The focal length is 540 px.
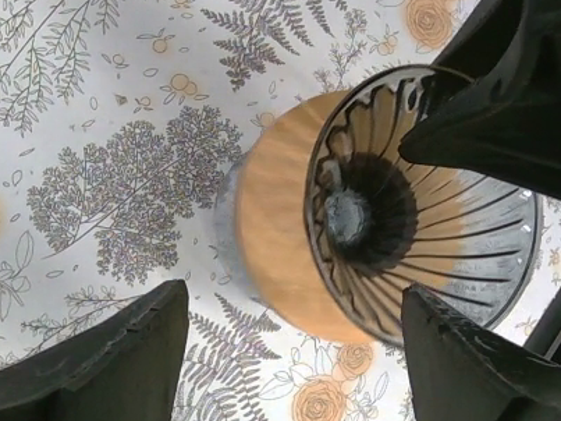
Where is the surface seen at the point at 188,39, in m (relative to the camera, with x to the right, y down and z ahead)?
(-0.057, -0.106, 0.341)

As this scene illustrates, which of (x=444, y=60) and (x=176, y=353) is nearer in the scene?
(x=176, y=353)

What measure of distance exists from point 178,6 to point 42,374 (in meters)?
0.299

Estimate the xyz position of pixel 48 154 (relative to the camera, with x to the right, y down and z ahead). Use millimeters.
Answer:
(-131, -32, 310)

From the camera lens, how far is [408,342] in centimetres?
13.6

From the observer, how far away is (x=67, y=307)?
1.015ft

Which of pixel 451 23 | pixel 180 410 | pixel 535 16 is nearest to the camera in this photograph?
pixel 535 16

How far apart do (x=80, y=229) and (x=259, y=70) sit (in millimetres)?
150

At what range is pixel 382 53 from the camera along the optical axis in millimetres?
389

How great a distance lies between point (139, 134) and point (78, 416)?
0.877 ft

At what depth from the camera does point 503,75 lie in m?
0.164

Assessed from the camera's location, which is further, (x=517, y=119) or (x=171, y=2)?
(x=171, y=2)

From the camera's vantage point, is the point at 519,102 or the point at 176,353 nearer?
the point at 176,353

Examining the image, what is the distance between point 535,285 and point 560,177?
26.7 centimetres

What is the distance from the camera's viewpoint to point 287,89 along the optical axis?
14.28 inches

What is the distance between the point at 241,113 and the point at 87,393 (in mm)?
285

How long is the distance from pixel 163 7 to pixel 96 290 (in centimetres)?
17.5

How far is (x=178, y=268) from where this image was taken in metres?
0.332

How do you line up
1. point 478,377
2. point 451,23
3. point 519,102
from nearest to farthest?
point 478,377 → point 519,102 → point 451,23

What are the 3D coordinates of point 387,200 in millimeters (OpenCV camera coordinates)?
(53, -5, 269)

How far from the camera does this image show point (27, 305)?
0.990 feet

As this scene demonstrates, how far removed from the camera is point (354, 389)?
0.370m

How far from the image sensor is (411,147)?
224 mm
